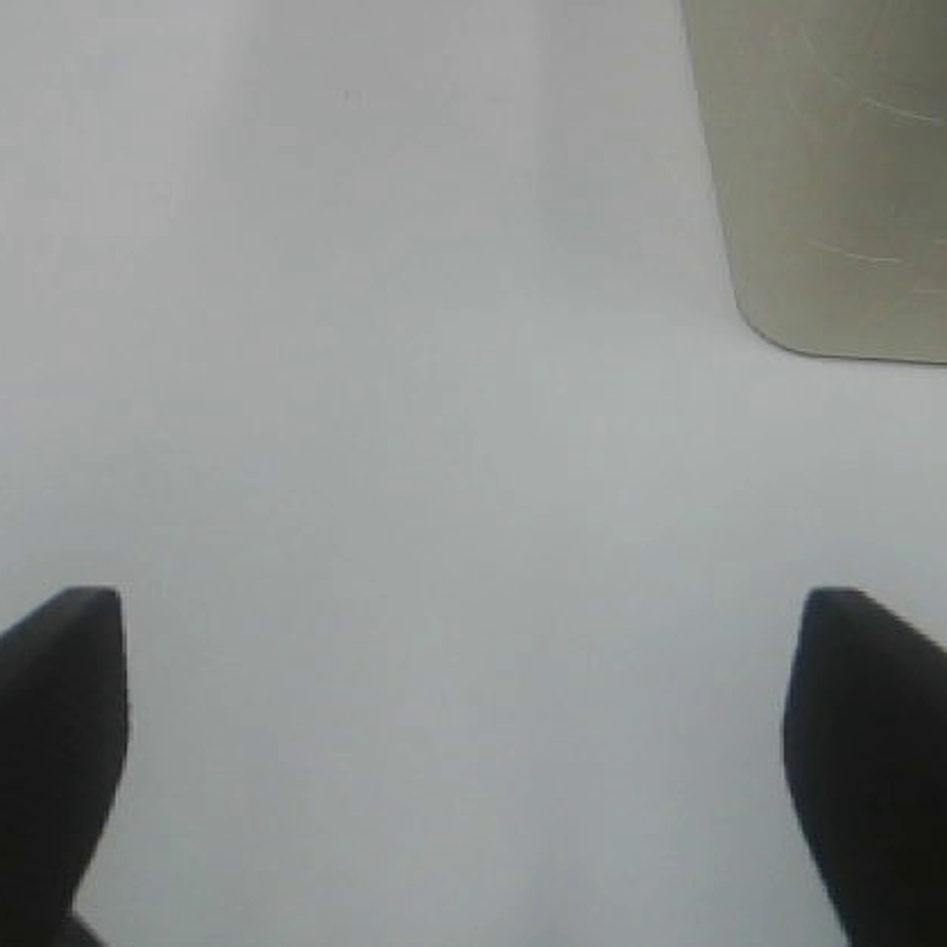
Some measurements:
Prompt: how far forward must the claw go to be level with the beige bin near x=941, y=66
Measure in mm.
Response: Approx. 237 mm.

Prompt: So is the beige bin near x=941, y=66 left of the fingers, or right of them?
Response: I'd say right.

